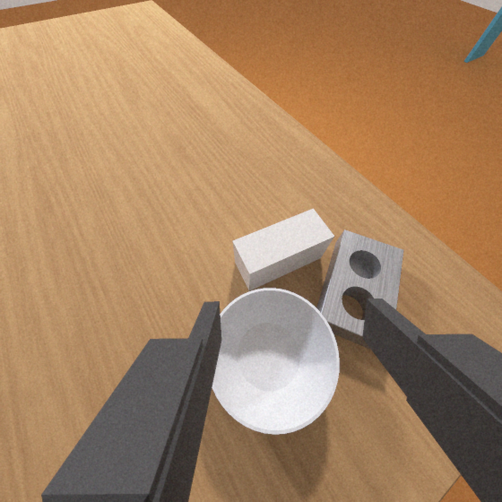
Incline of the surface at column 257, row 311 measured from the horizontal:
51°
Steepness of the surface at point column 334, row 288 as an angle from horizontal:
0°
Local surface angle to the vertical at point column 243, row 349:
89°
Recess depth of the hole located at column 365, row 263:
0.7 inches
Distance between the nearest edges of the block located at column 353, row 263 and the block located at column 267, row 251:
0.4 inches
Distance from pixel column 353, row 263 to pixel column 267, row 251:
3.5 inches
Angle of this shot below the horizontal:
62°
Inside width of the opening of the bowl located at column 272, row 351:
3.2 inches
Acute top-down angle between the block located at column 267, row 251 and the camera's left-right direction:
26°
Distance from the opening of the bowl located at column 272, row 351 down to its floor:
1.3 inches
